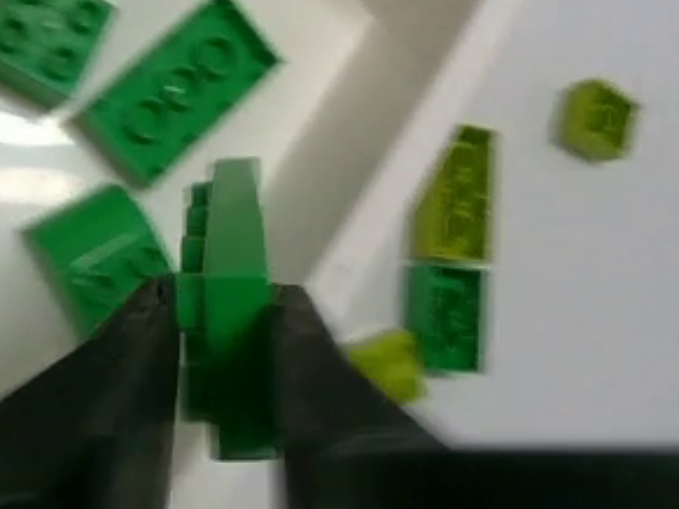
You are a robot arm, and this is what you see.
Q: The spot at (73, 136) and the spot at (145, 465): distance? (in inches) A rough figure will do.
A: Roughly 7 in.
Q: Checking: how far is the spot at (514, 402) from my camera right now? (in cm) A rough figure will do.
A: Its depth is about 46 cm.
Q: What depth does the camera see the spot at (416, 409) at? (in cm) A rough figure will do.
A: Somewhere near 43 cm.
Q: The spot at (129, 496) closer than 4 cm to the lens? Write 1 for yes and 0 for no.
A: 0
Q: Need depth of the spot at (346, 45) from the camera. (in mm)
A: Roughly 324 mm.
